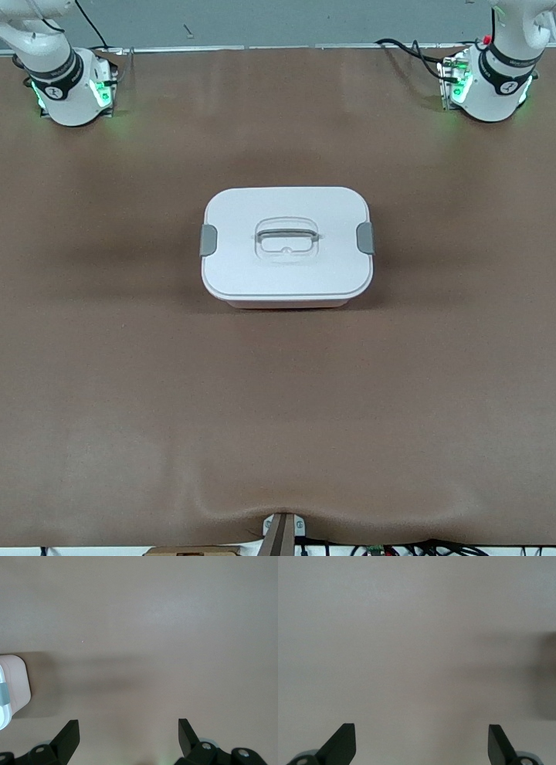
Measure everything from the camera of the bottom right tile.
Question: Would you say pixel [362, 693] lies more than 50 inches from where the camera is? Return JSON.
Answer: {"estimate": false}

Question: how far is it pixel [548, 599] to pixel [426, 703]
In inches, please. Round it. Return JSON.
Answer: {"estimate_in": 17}

Question: What's the z-distance of pixel [548, 599] from the camera? In inches, please. Round it. Return JSON.
Answer: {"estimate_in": 22}

Question: Estimate how far from the lens pixel [522, 643] is. In inches, please. Round it. Return JSON.
Answer: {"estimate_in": 23}

Question: Work out how far pixel [426, 703] is from the camera's viewpoint. In inches, please. Round it. Return JSON.
Answer: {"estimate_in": 26}

Question: Between pixel [521, 660] and pixel [522, 643], how far is it? In inches, please. Round it. Return JSON.
Answer: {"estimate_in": 2}

Question: How far into the scene is pixel [521, 660], counting from the camera? In inches, please. Round it. Return JSON.
Answer: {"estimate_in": 24}

